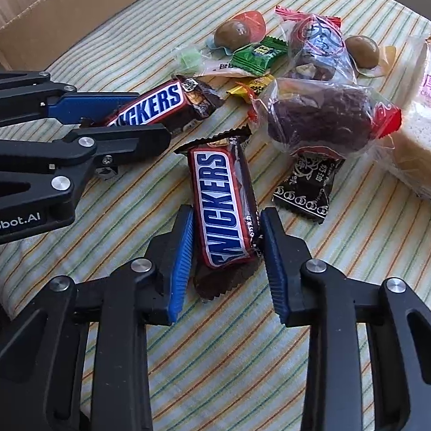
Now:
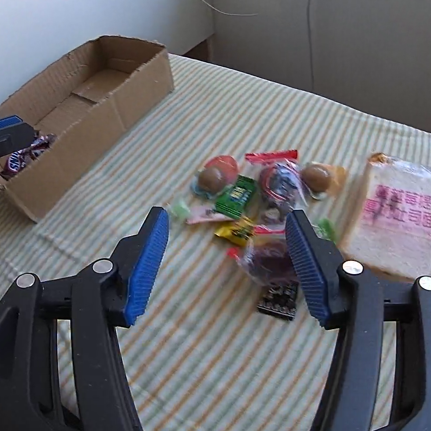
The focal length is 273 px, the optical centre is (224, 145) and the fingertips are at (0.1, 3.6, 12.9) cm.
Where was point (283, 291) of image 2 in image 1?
[313, 175]
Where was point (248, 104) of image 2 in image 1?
out of view
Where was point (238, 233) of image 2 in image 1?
[258, 91]
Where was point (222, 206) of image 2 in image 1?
[242, 61]
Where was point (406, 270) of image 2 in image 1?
out of view
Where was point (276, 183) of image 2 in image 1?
[314, 34]
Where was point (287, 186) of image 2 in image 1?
[328, 41]
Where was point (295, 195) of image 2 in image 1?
[337, 52]
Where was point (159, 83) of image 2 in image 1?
out of view
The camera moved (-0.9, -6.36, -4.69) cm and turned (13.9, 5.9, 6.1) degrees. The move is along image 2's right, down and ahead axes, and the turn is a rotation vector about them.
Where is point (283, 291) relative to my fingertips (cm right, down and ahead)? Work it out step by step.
Match in image 1: (313, 175)
Lens distortion: too large to triangulate
Depth by eye ~ 17.3 cm
Right of the camera ~ 4.3 cm
Down from the camera ~ 10.5 cm
Offset = (right, down, depth) - fingertips = (4.3, 10.5, 17.3) - (0.1, 3.6, 12.9) = (4.2, 6.9, 4.4) cm
Between the fingers? no
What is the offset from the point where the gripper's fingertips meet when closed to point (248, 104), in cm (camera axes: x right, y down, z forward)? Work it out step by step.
Match in image 1: out of view, so can't triangulate
Depth by eye ~ 32.5 cm
Right of the camera = (x - centre x) * depth / focal length = (248 - 224) * 32.5 / 273 = 2.9 cm
Down from the camera = (y - centre y) * depth / focal length = (104 - 145) * 32.5 / 273 = -4.9 cm
Offset = (right, down, depth) - fingertips = (2.9, -4.9, 32.5) - (0.1, 3.6, 12.9) = (2.8, -8.5, 19.6) cm
Between the fingers? no
